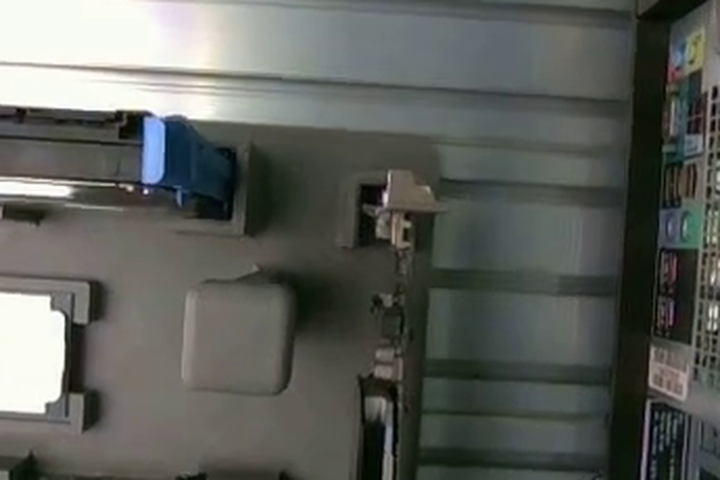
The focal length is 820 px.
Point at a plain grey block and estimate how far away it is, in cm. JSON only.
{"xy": [238, 320], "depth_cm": 21.7}
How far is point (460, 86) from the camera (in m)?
0.361
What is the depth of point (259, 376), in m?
0.218
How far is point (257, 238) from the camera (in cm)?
35.7
